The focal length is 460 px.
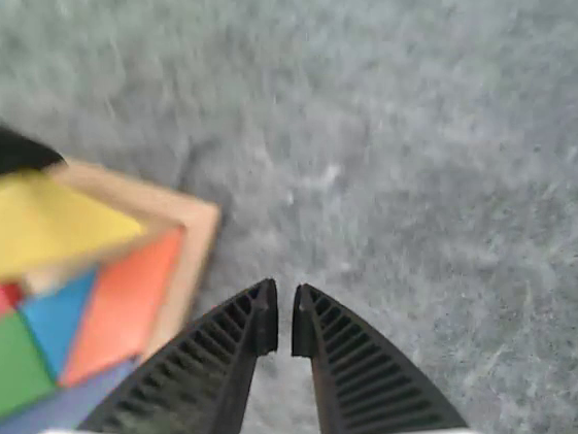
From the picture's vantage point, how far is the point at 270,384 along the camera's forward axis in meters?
0.187

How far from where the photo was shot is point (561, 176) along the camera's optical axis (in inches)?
7.31

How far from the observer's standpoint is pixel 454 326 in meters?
0.184

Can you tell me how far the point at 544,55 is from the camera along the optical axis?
0.623 ft

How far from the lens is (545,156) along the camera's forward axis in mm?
187

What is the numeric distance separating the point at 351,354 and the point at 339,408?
0.015m

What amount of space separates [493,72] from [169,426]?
18.0 cm

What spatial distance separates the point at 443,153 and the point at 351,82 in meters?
0.048

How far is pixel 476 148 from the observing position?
0.188 metres

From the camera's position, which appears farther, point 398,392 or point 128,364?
point 128,364

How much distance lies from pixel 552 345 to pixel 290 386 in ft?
0.349

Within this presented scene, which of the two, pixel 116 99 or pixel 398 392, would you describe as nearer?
pixel 398 392

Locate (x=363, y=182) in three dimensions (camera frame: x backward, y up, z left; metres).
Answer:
(-0.190, 0.014, -0.031)

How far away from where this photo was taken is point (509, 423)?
18.0 cm

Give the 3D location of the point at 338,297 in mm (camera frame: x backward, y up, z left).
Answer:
(-188, -33, -20)

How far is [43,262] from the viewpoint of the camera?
0.157 m

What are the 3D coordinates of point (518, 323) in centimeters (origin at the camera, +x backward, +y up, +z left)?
(-18.2, -4.3, -9.2)

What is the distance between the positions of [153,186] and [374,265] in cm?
9.7

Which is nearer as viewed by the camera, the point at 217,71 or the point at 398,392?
the point at 398,392

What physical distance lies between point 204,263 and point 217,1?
0.110 metres

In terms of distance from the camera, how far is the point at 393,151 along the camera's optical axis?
19.0 cm
